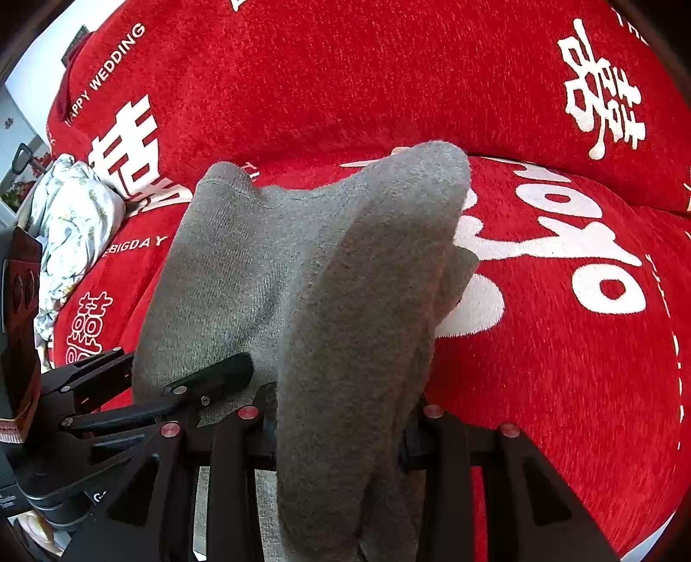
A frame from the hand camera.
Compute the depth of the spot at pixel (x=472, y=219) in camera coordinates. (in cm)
23.3 cm
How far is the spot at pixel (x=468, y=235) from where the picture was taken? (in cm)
22.2 cm
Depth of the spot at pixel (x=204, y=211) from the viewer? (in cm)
16.1 cm
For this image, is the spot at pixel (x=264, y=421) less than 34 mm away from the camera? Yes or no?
no
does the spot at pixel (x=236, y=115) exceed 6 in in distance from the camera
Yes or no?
yes
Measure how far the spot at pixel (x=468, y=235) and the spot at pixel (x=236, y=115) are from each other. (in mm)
333 mm
